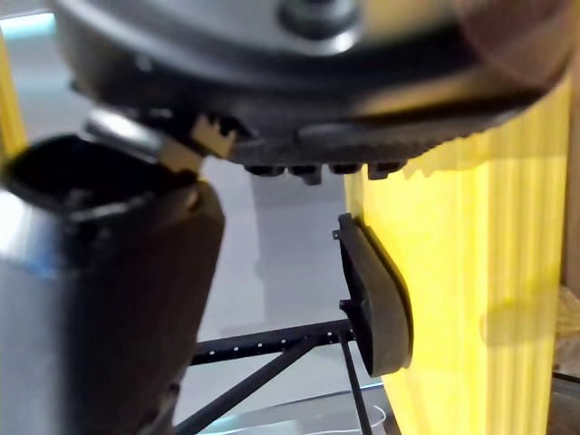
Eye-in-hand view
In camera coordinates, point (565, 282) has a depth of 5 inches.
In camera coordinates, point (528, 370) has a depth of 6 inches.
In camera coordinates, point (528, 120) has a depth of 5 inches.
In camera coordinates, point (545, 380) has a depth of 6 inches.
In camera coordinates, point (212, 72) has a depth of 2 inches.
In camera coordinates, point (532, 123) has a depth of 5 inches.
